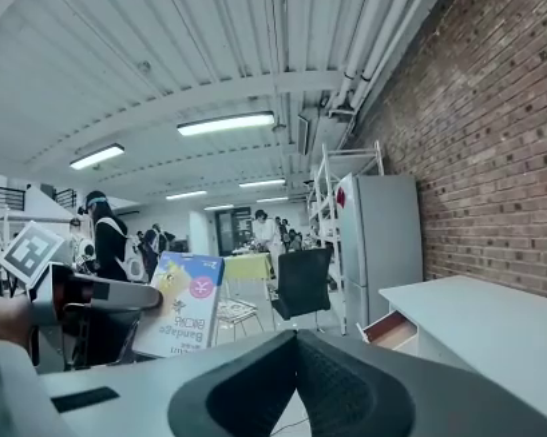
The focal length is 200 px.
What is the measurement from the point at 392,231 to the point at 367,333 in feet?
2.493

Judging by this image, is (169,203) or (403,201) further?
(169,203)

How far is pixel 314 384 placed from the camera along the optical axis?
0.254 ft

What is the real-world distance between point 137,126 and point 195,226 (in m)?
2.516

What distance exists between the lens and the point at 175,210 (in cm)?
501.7

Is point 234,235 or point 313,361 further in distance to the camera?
point 234,235

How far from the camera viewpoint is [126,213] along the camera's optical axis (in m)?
5.227

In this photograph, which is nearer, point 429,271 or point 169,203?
point 429,271

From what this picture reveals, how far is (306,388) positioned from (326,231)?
8.223 ft

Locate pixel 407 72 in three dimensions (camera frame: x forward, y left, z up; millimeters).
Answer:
(1293, -1061, 1249)

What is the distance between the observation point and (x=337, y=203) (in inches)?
67.99

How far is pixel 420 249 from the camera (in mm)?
1311

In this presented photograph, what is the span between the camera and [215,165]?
4.556 meters

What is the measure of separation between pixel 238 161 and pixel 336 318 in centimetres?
370.6

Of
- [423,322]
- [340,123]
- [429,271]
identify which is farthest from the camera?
[340,123]

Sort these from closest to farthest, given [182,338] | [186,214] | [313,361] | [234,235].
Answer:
[313,361] → [182,338] → [234,235] → [186,214]

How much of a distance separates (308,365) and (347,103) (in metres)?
2.695

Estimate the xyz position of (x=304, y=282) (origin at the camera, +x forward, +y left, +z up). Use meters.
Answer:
(1.668, -0.259, -0.552)

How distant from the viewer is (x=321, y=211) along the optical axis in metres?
2.830

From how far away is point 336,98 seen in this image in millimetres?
2094

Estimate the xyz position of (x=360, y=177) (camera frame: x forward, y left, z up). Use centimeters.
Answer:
(138.5, -62.5, 31.1)

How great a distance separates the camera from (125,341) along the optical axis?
190mm

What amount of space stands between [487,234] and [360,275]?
862 mm
